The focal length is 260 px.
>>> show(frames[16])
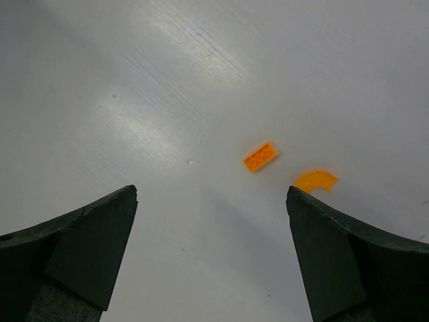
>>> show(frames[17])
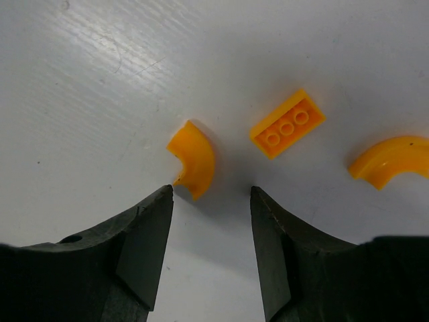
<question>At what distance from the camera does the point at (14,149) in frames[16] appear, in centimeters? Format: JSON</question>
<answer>{"value_cm": 31.0}</answer>
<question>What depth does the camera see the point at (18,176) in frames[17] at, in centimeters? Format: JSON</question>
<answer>{"value_cm": 16.0}</answer>
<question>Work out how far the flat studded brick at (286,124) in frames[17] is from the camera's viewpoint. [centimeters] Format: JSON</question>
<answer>{"value_cm": 12.0}</answer>
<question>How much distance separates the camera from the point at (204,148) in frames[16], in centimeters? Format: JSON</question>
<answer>{"value_cm": 27.4}</answer>
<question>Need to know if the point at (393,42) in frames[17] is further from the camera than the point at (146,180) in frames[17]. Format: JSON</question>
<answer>{"value": false}</answer>
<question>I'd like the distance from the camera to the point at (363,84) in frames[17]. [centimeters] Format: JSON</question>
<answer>{"value_cm": 11.6}</answer>
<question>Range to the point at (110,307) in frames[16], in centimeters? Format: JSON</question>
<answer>{"value_cm": 32.0}</answer>
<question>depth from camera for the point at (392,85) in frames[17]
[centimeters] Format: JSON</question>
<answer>{"value_cm": 11.5}</answer>
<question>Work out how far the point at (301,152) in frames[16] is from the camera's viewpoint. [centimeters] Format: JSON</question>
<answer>{"value_cm": 26.0}</answer>
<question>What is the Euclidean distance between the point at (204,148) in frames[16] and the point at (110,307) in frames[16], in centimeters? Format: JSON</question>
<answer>{"value_cm": 23.2}</answer>
